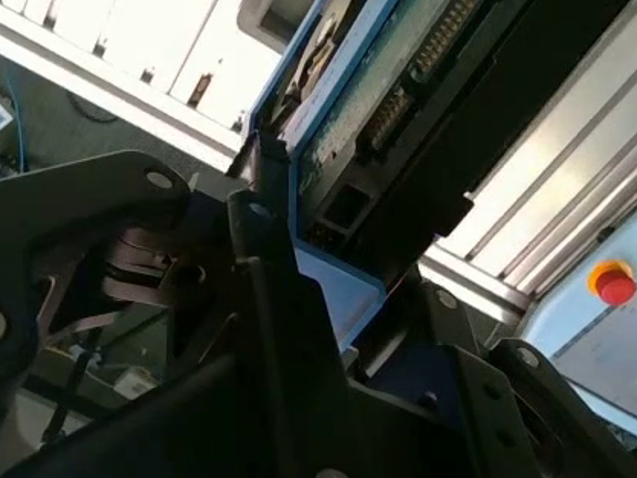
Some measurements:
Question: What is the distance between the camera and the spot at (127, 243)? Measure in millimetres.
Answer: The camera is 103 millimetres from the spot at (127, 243).

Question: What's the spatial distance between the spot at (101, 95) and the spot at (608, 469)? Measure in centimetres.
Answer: Somewhere around 45.2 centimetres.

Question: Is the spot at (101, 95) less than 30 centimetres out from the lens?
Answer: No

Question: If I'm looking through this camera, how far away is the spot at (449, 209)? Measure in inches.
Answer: The camera is 4.9 inches from the spot at (449, 209).

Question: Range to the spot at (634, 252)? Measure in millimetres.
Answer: Roughly 518 millimetres.

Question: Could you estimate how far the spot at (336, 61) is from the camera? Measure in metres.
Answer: Somewhere near 0.158 metres.

